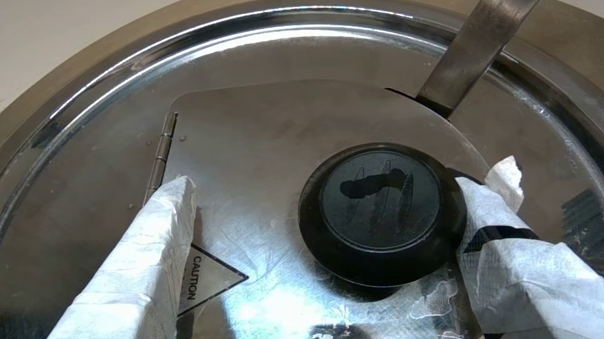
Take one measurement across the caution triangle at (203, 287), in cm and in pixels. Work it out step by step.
Actual span: about 1.7 cm
Endpoints: (189, 312), (220, 260)
Span in pixels = sqrt((220 - 189)^2 + (312 - 260)^2) = 61 px
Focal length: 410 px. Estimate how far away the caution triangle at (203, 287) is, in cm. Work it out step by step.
Depth = focal length * actual span / span in pixels = 410 * 1.7 / 61 = 11.4 cm
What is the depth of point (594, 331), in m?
0.069
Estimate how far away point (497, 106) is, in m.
0.153
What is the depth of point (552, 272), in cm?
8.1
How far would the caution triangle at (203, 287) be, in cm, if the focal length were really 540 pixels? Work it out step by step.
Depth = focal length * actual span / span in pixels = 540 * 1.7 / 61 = 15.0 cm
